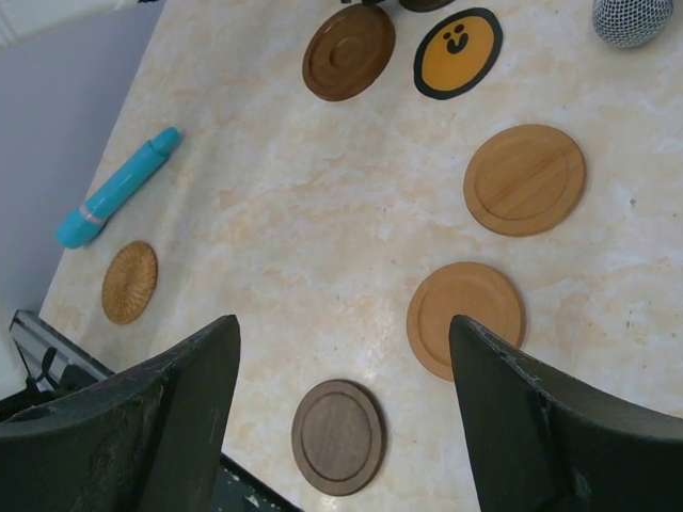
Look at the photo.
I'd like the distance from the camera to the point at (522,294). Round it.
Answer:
33 cm.
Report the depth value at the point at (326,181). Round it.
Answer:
46 cm.
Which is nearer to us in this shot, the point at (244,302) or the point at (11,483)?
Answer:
The point at (11,483).
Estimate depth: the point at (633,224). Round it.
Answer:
30 cm.
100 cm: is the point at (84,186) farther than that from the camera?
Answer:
No.
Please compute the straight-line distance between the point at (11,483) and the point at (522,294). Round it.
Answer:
32 cm.
